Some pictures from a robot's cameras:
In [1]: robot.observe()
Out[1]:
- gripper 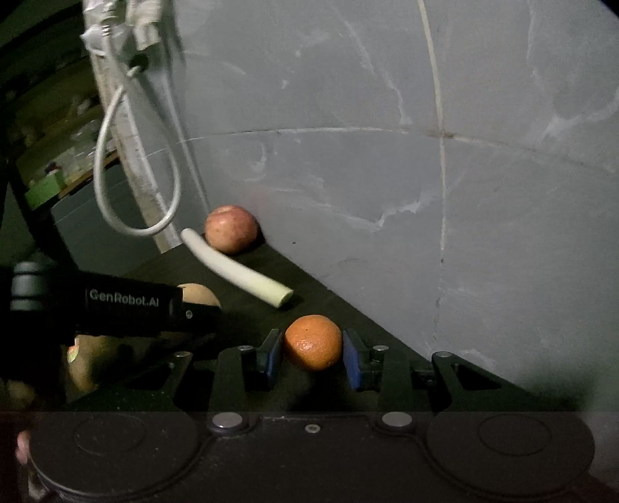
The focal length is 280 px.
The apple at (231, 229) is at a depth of 33.4 cm.
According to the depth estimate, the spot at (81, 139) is 125.0 cm from the camera.
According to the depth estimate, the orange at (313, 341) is 14.1 cm from the camera.
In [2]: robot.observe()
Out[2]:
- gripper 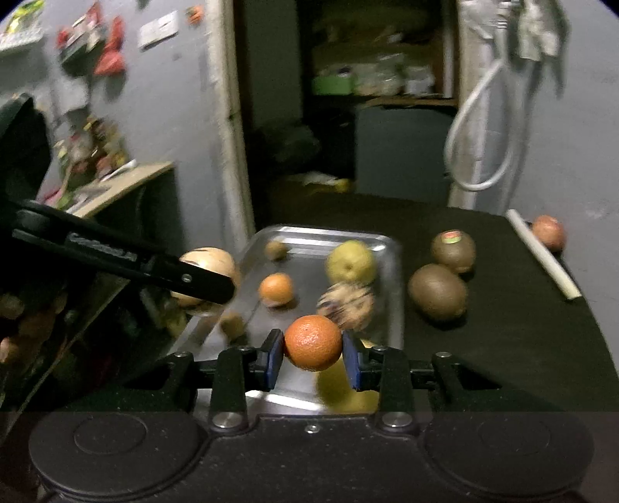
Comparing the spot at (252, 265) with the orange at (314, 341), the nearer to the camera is the orange at (314, 341).
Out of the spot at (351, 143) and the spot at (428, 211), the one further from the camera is the spot at (351, 143).
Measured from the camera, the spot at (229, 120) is 82.1 cm away.
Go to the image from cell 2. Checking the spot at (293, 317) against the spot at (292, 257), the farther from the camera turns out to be the spot at (292, 257).
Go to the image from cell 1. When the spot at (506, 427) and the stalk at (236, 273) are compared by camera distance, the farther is the stalk at (236, 273).
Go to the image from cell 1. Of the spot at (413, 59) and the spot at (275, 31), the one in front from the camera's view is the spot at (413, 59).
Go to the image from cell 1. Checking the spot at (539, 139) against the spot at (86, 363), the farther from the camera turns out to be the spot at (86, 363).
